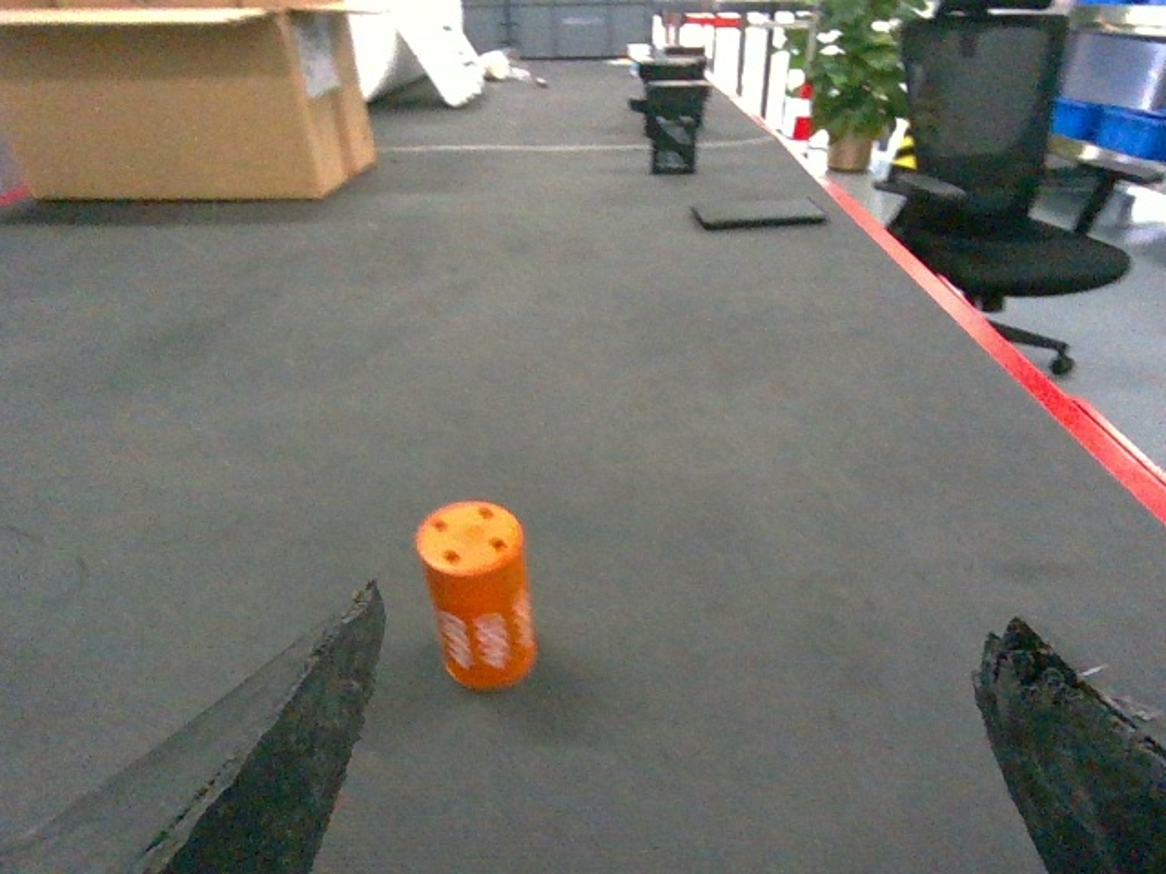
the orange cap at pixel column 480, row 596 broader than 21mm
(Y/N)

Y

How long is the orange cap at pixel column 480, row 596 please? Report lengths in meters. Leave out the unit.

0.090

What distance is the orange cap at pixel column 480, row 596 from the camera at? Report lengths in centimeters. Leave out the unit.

31.0

